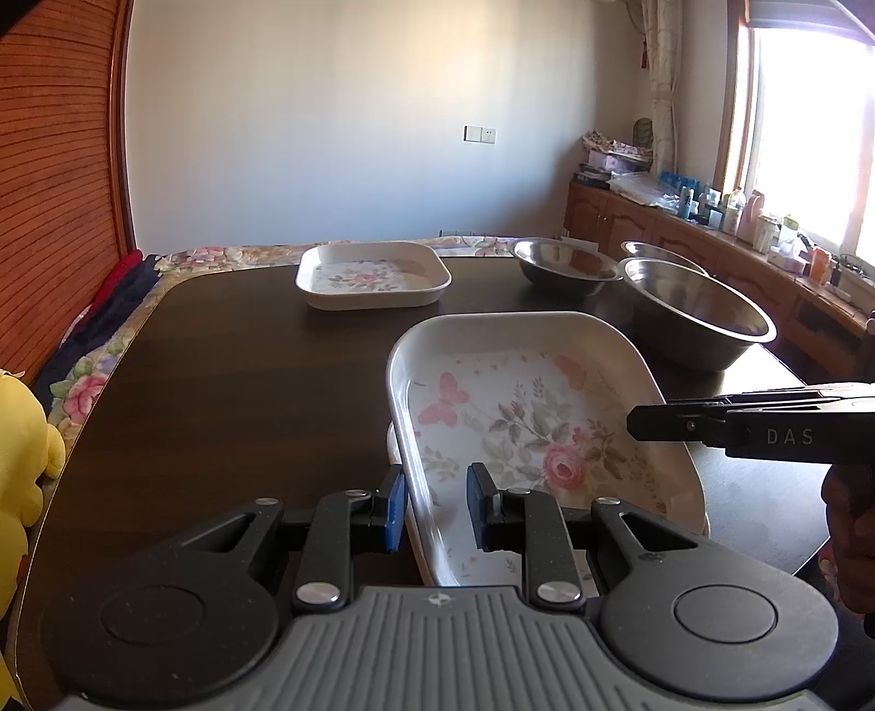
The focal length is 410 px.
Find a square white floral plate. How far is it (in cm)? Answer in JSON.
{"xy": [366, 275], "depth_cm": 42.0}
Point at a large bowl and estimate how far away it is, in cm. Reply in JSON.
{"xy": [718, 334], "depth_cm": 26.7}
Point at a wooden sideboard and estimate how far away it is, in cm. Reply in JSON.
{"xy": [606, 218], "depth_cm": 187.7}
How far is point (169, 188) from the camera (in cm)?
158.5
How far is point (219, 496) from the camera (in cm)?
18.3
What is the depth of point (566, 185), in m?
2.125
